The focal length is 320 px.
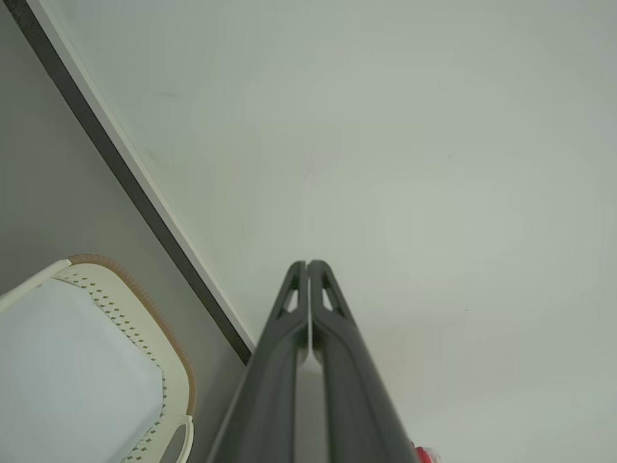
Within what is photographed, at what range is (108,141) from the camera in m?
0.593

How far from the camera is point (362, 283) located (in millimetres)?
698

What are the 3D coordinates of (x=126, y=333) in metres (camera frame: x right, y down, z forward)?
(-0.282, 0.158, 0.469)

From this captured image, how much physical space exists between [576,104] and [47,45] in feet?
2.842

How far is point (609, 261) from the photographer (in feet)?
1.956

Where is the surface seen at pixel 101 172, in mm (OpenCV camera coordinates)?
(-405, -117, 604)

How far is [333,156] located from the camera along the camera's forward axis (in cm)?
56.7

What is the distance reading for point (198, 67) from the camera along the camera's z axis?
51.8cm

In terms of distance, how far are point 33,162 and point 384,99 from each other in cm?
57.3

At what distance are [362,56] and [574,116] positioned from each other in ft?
1.124

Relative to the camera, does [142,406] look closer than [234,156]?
Yes

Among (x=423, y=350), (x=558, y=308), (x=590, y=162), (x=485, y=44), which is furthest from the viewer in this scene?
(x=423, y=350)

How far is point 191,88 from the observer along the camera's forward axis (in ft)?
1.758

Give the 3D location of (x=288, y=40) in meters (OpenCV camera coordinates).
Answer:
(-0.030, -0.291, 0.486)

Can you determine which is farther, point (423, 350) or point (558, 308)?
point (423, 350)

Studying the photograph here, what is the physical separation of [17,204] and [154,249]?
267 mm

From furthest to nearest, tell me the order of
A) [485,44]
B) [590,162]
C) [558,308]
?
1. [558,308]
2. [590,162]
3. [485,44]

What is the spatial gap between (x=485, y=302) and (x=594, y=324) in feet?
0.810

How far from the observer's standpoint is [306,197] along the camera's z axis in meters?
0.612

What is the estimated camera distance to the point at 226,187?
62.2cm

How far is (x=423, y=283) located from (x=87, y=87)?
2.466 feet

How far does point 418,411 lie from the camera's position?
0.908 metres
